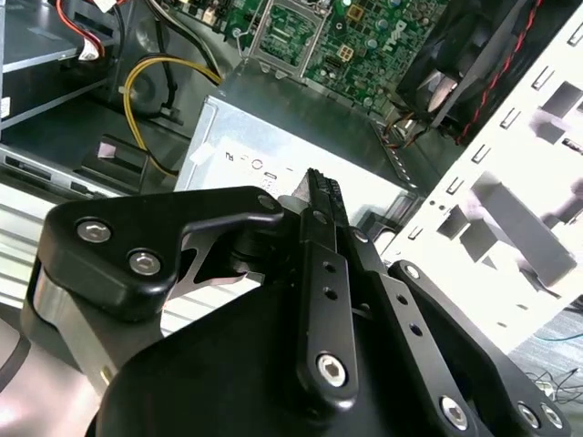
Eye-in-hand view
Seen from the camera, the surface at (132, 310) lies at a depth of 2.8 in.
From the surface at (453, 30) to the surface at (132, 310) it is 9.8 in.
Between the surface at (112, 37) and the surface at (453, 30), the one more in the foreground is the surface at (453, 30).
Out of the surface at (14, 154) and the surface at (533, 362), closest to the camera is the surface at (14, 154).
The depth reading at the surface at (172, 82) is 13.4 in.
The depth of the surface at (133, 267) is 2.8 in.
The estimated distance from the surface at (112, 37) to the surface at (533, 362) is 91.7 in.
